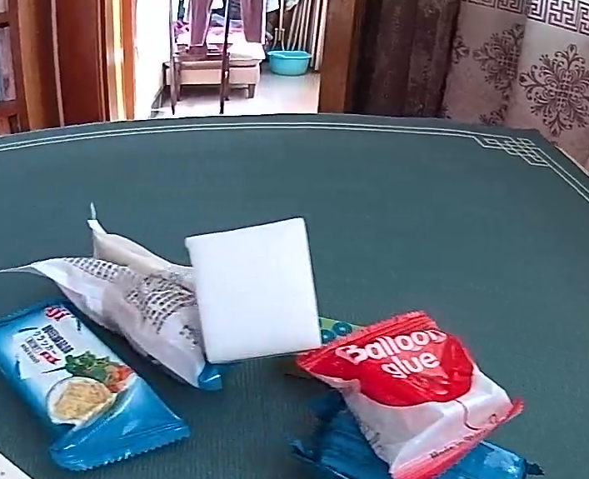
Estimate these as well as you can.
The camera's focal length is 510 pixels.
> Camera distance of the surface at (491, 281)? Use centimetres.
31.1cm.
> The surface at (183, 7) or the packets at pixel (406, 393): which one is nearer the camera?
Should be the packets at pixel (406, 393).
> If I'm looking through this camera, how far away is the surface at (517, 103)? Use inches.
It's about 27.8in away.
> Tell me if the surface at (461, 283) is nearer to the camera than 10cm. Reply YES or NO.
NO
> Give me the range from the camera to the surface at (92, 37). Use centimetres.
I'd say 131.5cm.
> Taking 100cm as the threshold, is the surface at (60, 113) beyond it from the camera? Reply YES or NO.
YES
